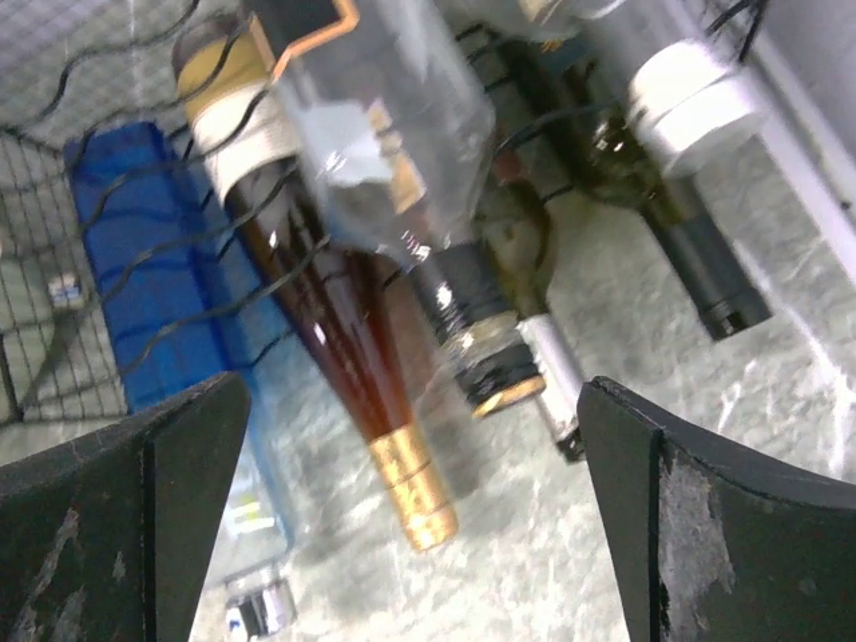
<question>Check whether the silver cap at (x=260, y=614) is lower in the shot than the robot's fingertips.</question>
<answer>Yes.</answer>
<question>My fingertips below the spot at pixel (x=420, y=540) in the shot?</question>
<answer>No.</answer>
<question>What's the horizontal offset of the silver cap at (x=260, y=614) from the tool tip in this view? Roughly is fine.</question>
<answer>That's 3 inches left.</answer>
